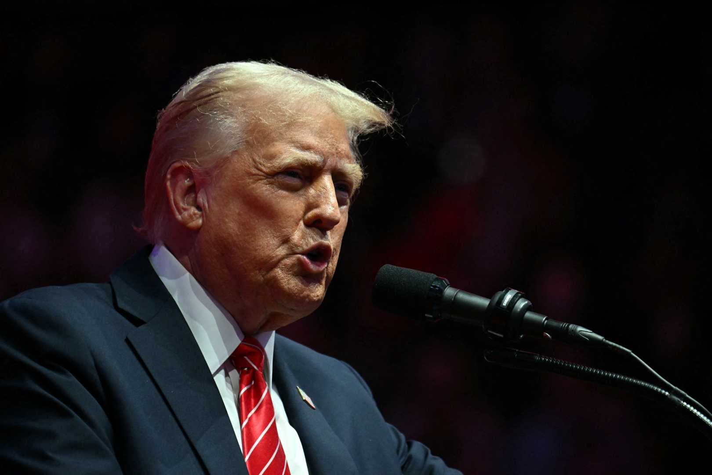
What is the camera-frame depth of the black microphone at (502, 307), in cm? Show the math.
Edges: (373, 287), (603, 337)
Actual span parallel to the image plane ~ 22.8 cm
Apparent span = sqrt((603 - 373)**2 + (337 - 287)**2) = 235 px
Focal length ~ 4580 px
Depth = focal length * actual span / apparent span = 4580 * 22.8 / 235 = 444.4 cm
